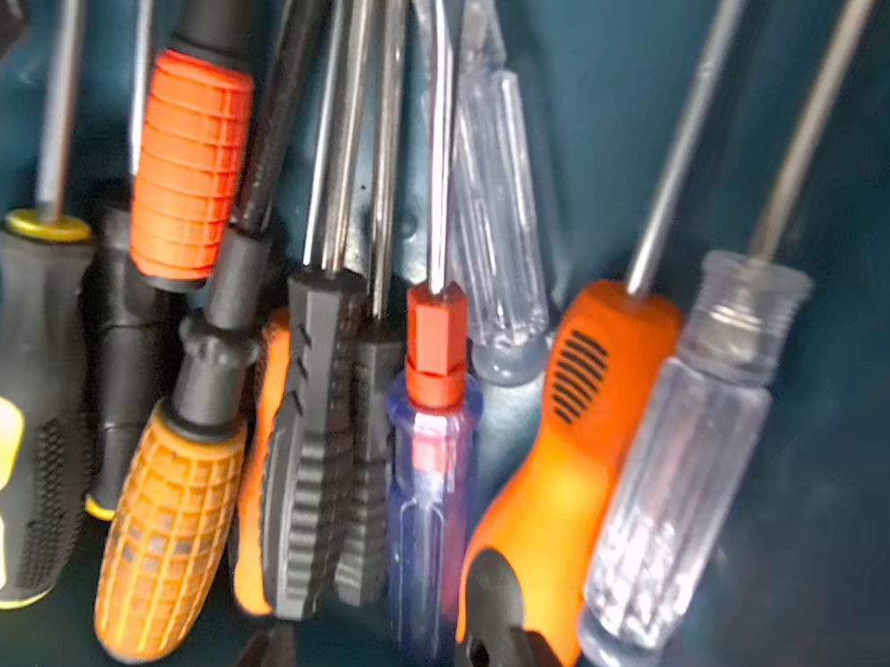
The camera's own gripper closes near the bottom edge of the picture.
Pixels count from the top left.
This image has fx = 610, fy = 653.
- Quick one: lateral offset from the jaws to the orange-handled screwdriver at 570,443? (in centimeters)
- Right: 3.1 centimeters.
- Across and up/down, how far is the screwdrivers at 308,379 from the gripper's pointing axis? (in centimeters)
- Left: 2.0 centimeters, then up: 2.1 centimeters.
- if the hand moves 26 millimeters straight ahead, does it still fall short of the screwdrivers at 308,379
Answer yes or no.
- Yes.
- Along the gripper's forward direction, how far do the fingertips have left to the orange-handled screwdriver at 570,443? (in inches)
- 1.2 inches.
